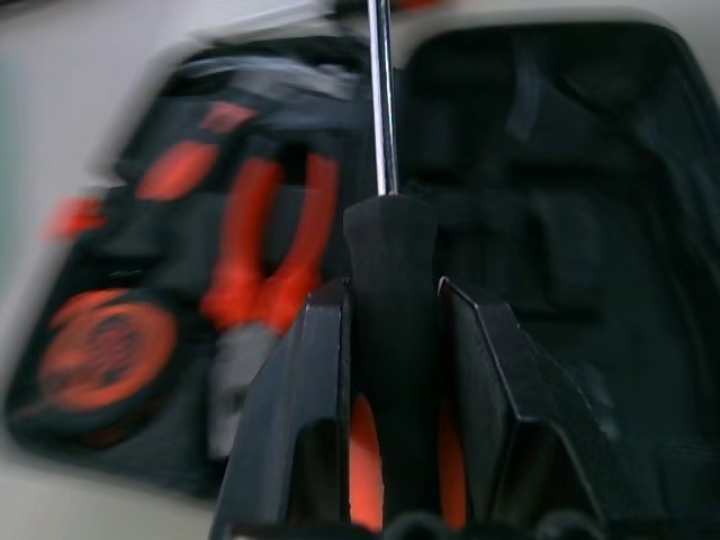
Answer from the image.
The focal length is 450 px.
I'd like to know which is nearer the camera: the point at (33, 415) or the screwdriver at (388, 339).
the screwdriver at (388, 339)
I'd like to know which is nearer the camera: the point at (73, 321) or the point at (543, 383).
the point at (543, 383)
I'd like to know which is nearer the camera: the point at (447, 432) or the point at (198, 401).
the point at (447, 432)
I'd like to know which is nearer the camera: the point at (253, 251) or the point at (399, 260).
the point at (399, 260)
